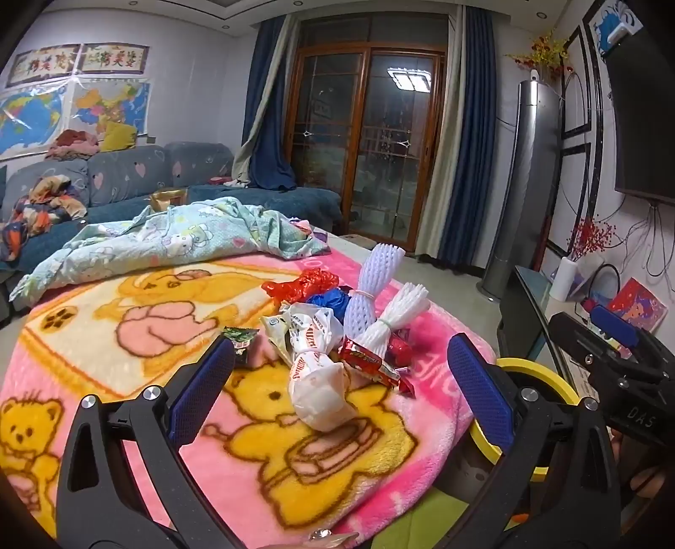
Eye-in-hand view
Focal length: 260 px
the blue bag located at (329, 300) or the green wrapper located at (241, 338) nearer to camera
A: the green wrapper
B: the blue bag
A: the green wrapper
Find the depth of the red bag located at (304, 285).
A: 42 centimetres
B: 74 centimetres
A: 42 centimetres
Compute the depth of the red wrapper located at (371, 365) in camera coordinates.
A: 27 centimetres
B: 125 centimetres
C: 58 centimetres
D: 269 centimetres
A: 27 centimetres
